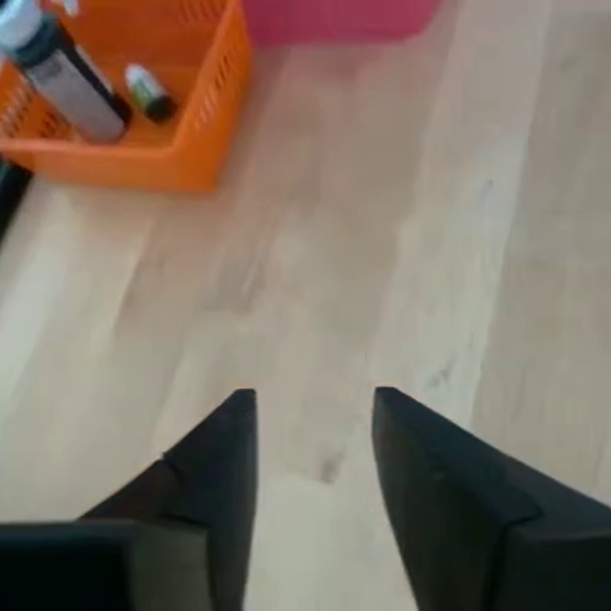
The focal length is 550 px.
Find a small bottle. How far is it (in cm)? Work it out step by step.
Pixel: (65, 77)
Edges: (32, 84), (77, 46)
Span in pixels = sqrt((77 - 32)^2 + (84 - 46)^2) = 59 px
Actual span ≈ 3.3 cm
Distance from the camera = focal length * actual span / span in pixels = 550 * 3.3 / 59 = 30.8 cm
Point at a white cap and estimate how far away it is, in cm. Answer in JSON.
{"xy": [12, 24], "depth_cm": 27.2}
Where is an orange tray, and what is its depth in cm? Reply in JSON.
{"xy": [182, 36], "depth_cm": 32.8}
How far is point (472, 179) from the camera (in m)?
0.258
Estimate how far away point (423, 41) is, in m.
0.296
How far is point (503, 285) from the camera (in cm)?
23.6
